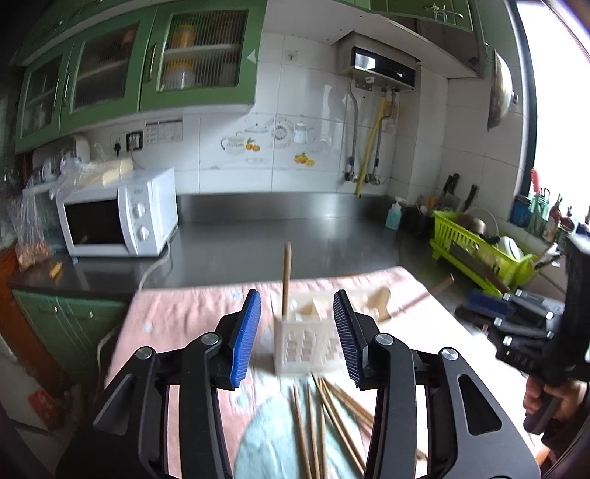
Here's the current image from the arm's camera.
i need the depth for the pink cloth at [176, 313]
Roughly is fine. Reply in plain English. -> Looks like 43 centimetres.
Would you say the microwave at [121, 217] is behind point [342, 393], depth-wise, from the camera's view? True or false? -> True.
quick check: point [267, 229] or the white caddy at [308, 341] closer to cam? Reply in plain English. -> The white caddy at [308, 341] is closer to the camera.
